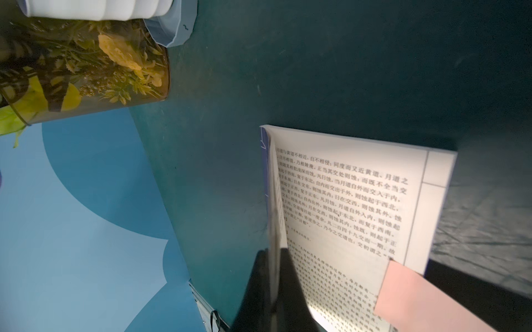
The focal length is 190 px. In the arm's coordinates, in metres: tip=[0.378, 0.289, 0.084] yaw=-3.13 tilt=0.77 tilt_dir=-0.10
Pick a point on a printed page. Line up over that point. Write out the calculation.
Printed page: at (345, 201)
Where the gripper would land: (334, 208)
Offset right in the image: about 0.006 m
Offset up in the image: about 0.009 m
Image right, in the arm's axes = (cos(yaw), sin(yaw)) = (cos(-3.13), sin(-3.13)) = (-1.000, -0.012)
Image up, in the arm's axes = (-sin(yaw), cos(yaw)) = (0.012, -1.000)
Move = offset right * image right + offset up * image up = 0.006 * (-1.000, -0.012) + 0.009 * (0.012, -1.000) = (-0.006, -0.009) m
New position = tip + move = (0.378, 0.289) + (-0.006, -0.009) = (0.372, 0.280) m
Distance to move = sqrt((-0.006)^2 + (-0.009)^2) = 0.011 m
Lined up before the move (within 0.02 m)? 0.011 < 0.02, so yes
